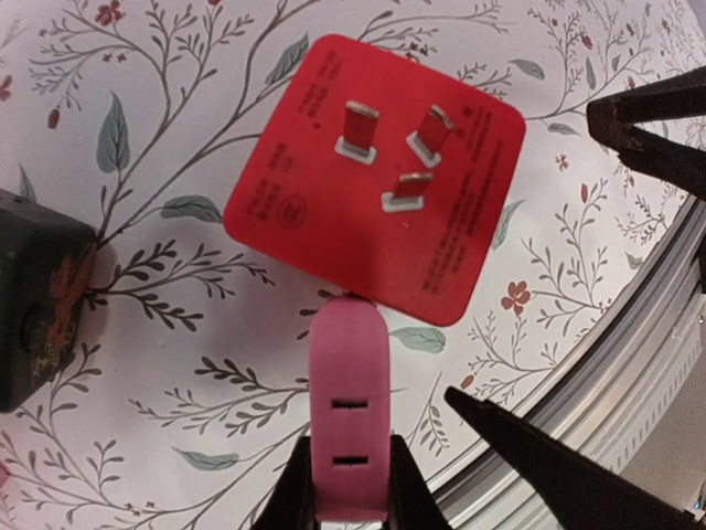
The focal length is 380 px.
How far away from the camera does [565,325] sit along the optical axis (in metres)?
0.192

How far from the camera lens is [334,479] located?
0.226ft

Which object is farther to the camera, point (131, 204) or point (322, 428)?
point (131, 204)

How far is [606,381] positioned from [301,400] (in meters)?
0.211

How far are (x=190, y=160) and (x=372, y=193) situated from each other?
0.083 m

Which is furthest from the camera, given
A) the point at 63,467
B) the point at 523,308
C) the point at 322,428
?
the point at 523,308

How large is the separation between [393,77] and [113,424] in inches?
6.39

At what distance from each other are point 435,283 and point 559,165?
151 mm

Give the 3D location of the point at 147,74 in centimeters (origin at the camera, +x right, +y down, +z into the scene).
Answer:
(-7.9, -7.2, 12.1)

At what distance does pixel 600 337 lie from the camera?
0.679ft

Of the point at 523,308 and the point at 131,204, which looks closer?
the point at 131,204

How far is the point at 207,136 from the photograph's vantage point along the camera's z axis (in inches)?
5.13

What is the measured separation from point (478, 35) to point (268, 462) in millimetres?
227

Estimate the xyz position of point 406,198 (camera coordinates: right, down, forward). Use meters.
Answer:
(0.013, -0.014, 0.083)

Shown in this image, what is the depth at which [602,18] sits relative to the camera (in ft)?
0.637

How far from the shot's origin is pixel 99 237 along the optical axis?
121 mm

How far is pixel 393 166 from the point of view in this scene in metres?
0.084

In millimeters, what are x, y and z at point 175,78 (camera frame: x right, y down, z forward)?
(-67, -70, 124)

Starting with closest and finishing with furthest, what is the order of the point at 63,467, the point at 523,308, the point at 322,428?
1. the point at 322,428
2. the point at 63,467
3. the point at 523,308

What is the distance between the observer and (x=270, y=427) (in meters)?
0.146

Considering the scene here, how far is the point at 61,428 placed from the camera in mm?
118

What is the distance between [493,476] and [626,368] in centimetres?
13.1
